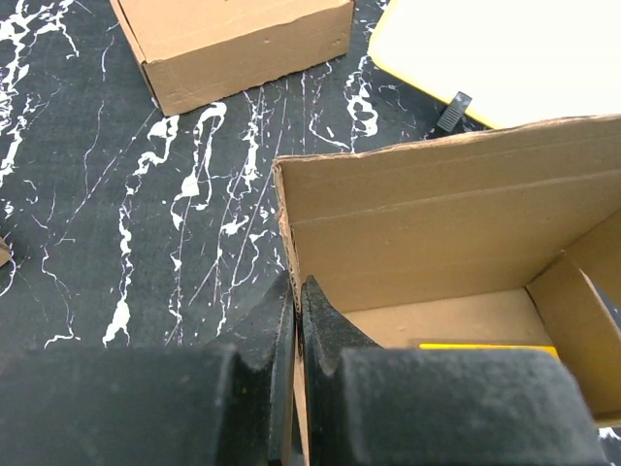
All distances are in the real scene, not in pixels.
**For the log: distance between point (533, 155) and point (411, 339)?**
About 6.0 inches, straight-line.

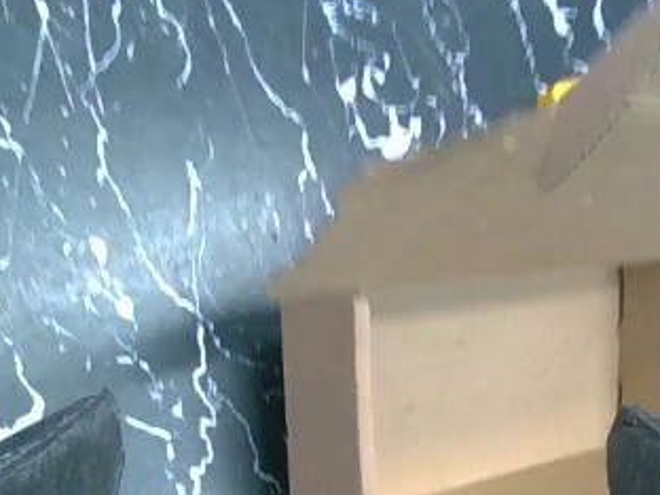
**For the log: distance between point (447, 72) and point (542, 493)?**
About 7.4 inches, straight-line.

